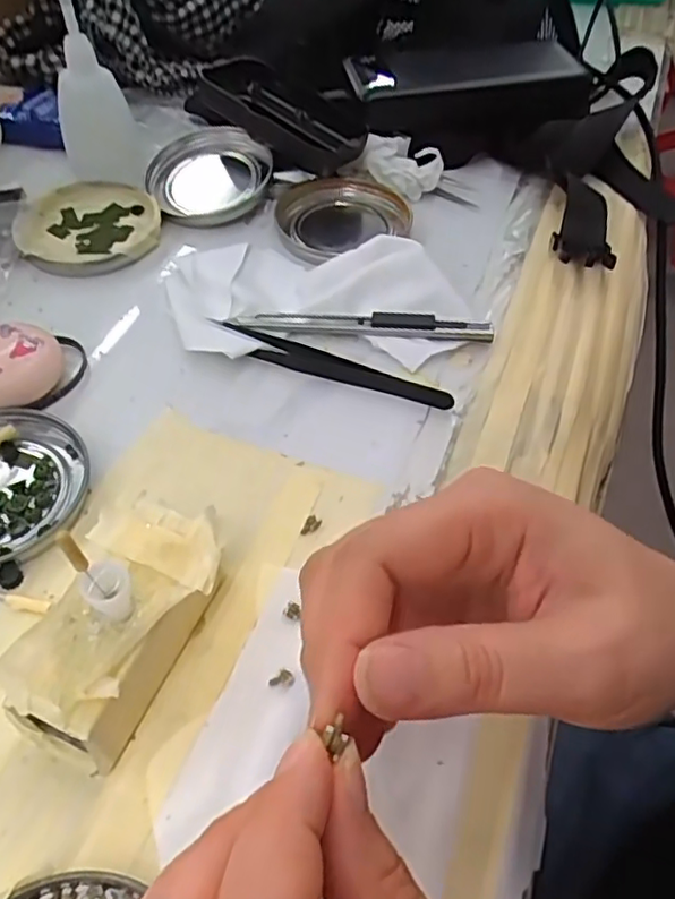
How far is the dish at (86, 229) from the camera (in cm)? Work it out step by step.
Edges: (11, 228), (160, 228)
Physical span across the line of sight ≈ 8.6 cm
Span in the image = 160 - 11 = 149 px
Focal length ≈ 700 px
Distance from the camera = focal length × physical span / span in the image = 700 × 8.6 / 149 = 40.4 cm
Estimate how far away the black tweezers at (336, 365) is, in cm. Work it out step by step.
Edges: (224, 327), (454, 400)
Physical span across the line of sight ≈ 11.5 cm
Span in the image = √((454 - 224)² + (400 - 327)²) = 241 px
Distance from the camera = focal length × physical span / span in the image = 700 × 11.5 / 241 = 33.4 cm
